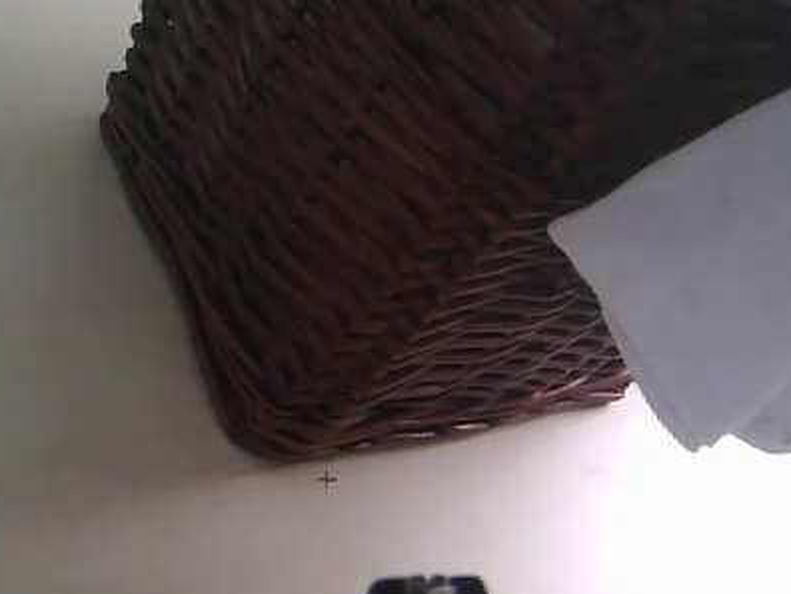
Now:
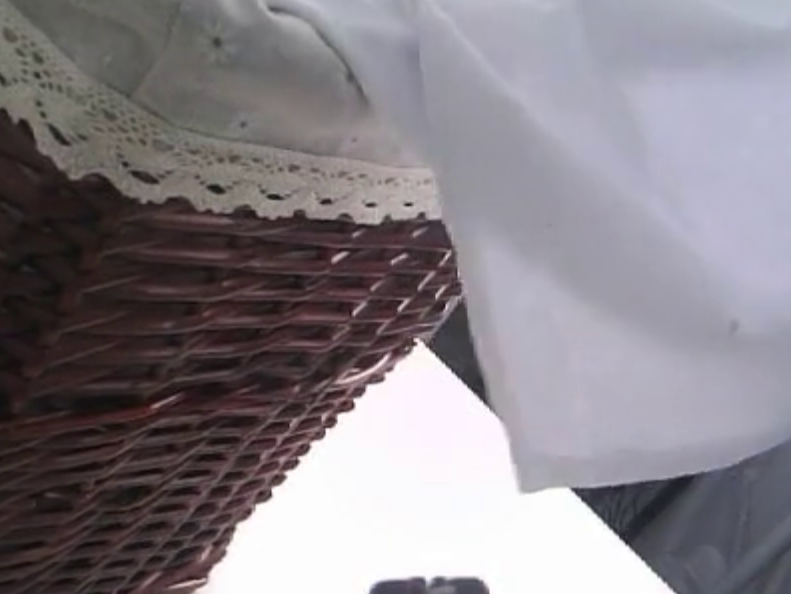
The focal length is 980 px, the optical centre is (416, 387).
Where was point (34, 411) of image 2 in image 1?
[566, 176]
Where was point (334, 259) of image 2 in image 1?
out of view
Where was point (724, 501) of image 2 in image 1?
out of view
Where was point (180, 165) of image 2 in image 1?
out of view
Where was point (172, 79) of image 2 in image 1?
out of view
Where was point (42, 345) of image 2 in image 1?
[599, 103]
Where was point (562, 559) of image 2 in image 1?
out of view
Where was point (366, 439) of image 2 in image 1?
out of view
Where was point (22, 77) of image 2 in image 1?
out of view
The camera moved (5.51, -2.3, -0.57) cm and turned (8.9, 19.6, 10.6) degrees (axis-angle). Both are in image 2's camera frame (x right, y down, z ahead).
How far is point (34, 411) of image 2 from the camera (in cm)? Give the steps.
In image 1: (566, 176)
Lens distortion: small
With the camera's turn undone = (566, 176) rotated by (-8.9, -19.6, -10.6) degrees = (202, 338)
Parallax in x = 202 − 34 = 168 px
Pixels from centre = 202 − 416 = -214 px
Depth = (focal length × move right − pixels from centre × move ahead) / parallax = (980 × 5.51 − (-214) × (-0.57)) / 168 = (5399.8 − 121.98) / 168 = 5277.82 / 168 = 31.4 cm
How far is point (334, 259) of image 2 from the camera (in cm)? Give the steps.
In image 1: out of view, so can't triangulate
Depth ≈ 36.9 cm
